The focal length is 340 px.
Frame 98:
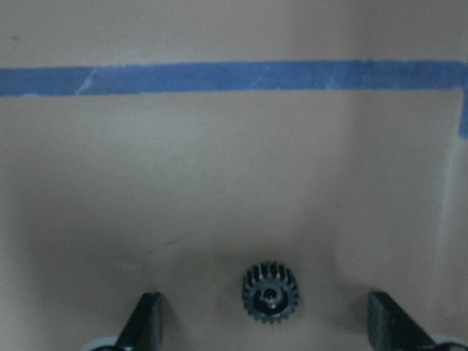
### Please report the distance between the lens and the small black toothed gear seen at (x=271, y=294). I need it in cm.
13.6 cm

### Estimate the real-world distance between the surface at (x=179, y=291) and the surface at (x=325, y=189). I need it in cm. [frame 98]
7.4 cm

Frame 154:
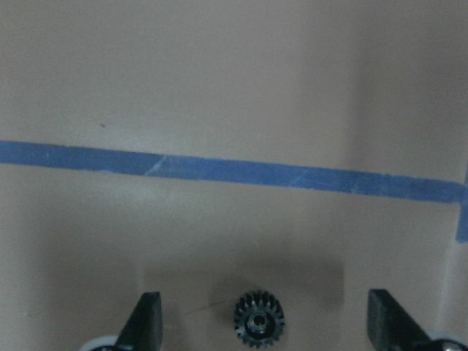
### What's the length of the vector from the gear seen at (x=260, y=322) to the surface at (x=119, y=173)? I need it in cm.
9.1 cm

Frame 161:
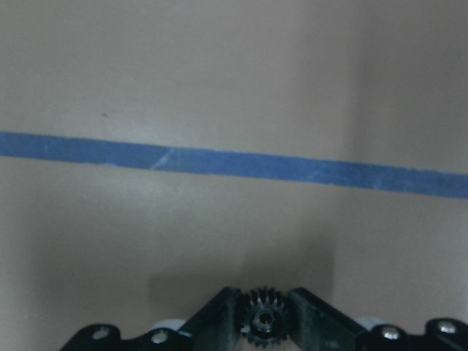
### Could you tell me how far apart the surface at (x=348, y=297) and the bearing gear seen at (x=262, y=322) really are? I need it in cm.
3.8 cm

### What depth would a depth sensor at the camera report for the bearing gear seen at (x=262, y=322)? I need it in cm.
13.8 cm

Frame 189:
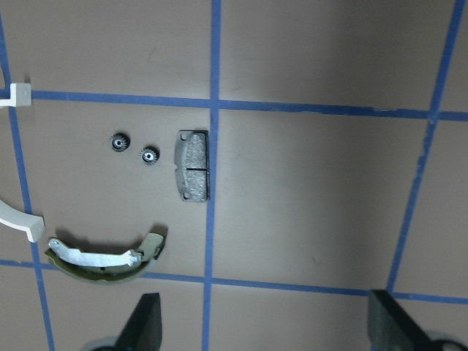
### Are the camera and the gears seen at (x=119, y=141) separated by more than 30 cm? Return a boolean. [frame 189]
True

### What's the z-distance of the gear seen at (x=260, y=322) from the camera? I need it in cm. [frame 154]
15.1 cm

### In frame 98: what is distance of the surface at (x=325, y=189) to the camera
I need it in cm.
13.1 cm

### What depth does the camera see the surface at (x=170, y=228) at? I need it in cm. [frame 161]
14.3 cm

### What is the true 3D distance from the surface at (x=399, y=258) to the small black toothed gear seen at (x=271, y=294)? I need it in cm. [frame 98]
5.4 cm

